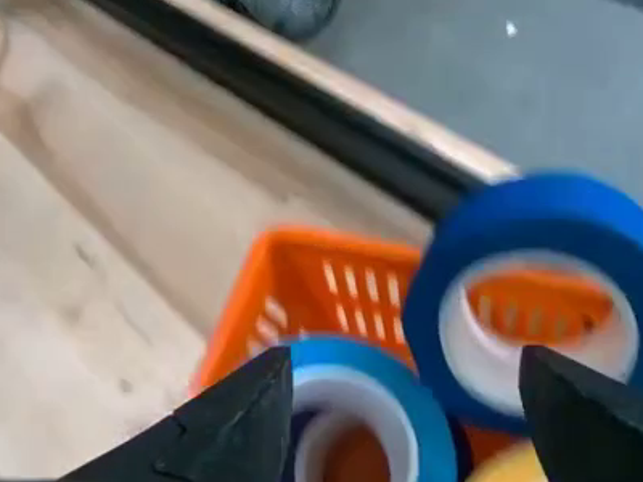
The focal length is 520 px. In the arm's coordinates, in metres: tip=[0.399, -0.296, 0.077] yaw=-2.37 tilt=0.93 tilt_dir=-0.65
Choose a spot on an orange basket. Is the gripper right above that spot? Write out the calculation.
Orange basket: pixel (323, 285)
Where the gripper would land: (429, 404)
Offset right in the picture ≈ -0.030 m
Offset up in the picture ≈ 0.041 m
Picture right, in the arm's axes = (cos(yaw), sin(yaw)) = (cos(-2.37), sin(-2.37)) = (-0.717, -0.697)
Picture up, in the arm's axes = (-sin(yaw), cos(yaw)) = (0.697, -0.717)
Move = offset right × picture right + offset up × picture up = -0.030 × (-0.717, -0.697) + 0.041 × (0.697, -0.717) = (0.050, -0.008) m
Goal = tip + move = (0.399, -0.296) + (0.050, -0.008) = (0.449, -0.304) m
Length of the move = √(0.050² + (-0.008)²) = 0.051 m
Lined up (within 0.02 m)? 0.051 ≥ 0.02, so no
